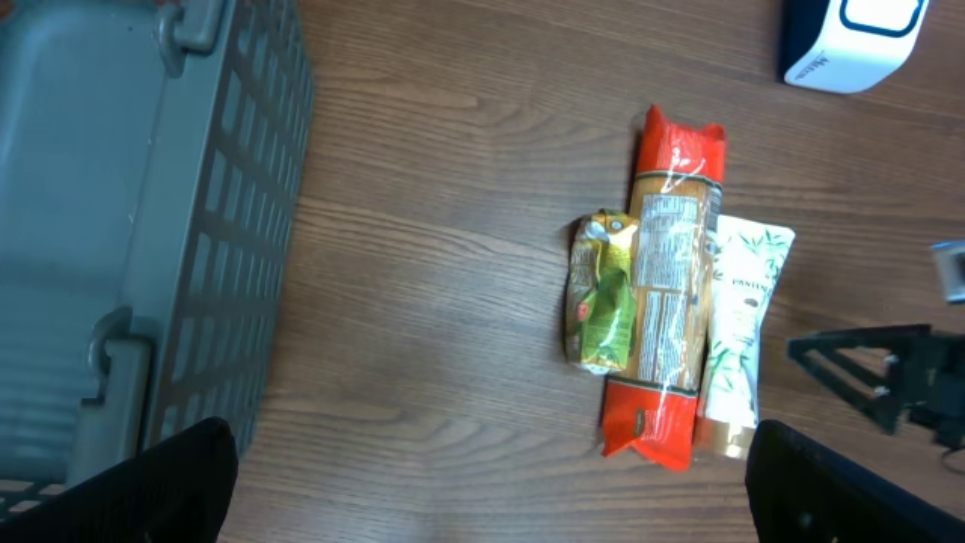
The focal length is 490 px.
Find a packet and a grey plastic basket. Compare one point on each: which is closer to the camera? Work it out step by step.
Packet: at (600, 306), depth: about 38.7 cm
Grey plastic basket: at (156, 142), depth: about 18.0 cm
Comparison: 18.0 < 38.7
Closer to the camera: grey plastic basket
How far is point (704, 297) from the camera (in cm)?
41.4
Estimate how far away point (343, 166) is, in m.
0.43
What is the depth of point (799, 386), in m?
0.46
